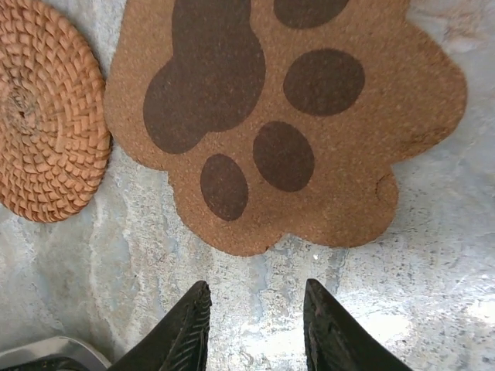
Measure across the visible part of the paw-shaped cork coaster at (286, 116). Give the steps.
True size ≈ 12.5 cm
Edge pixels: (109, 127), (454, 127)
Size in the image = 454 - 109 = 345 px
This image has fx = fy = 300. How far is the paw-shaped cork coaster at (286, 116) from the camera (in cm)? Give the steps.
Distance from the camera = focal length * true size / size in the image = 300 * 12.5 / 345 = 10.9 cm
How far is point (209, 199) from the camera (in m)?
0.117
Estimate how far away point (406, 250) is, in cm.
10.1
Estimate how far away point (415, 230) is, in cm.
9.8
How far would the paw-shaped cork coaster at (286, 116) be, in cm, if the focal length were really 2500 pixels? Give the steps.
Distance from the camera = focal length * true size / size in the image = 2500 * 12.5 / 345 = 90.6 cm
